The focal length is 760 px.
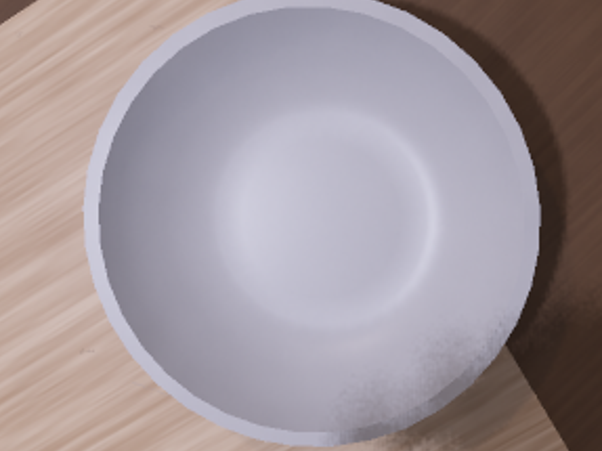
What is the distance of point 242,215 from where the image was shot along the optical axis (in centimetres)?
16.8

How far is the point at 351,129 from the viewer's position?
6.42 inches

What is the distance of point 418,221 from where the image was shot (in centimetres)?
16.3

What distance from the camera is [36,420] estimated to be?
18.4 centimetres

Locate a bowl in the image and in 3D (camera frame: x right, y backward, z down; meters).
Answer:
(311, 219), at (0.003, -0.166, -0.001)

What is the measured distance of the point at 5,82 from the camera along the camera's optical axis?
0.583 feet

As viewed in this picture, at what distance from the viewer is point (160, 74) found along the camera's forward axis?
0.499 feet
